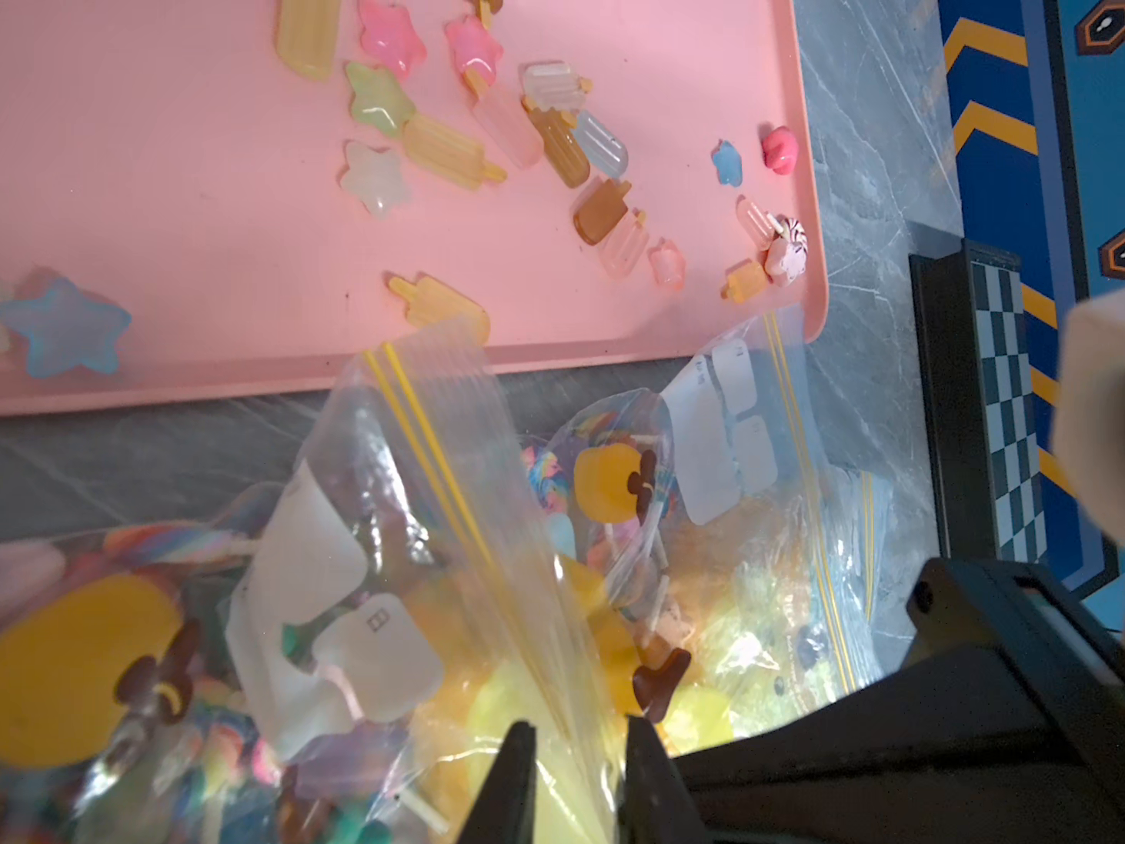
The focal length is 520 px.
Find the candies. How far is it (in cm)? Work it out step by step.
Location: (62, 672)
Edges: (24, 618), (117, 723)
Size in the image = √((117 - 24)² + (723 - 618)²) = 140 px
Real size ≈ 2.2 cm
Distance = focal length · real size / size in the image = 520 · 2.2 / 140 = 8.2 cm
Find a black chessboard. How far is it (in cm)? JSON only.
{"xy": [1005, 401], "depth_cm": 43.9}
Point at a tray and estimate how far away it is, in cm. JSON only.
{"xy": [101, 160], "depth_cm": 12.4}
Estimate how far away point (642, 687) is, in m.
0.168
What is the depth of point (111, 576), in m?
0.095
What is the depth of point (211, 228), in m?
0.137
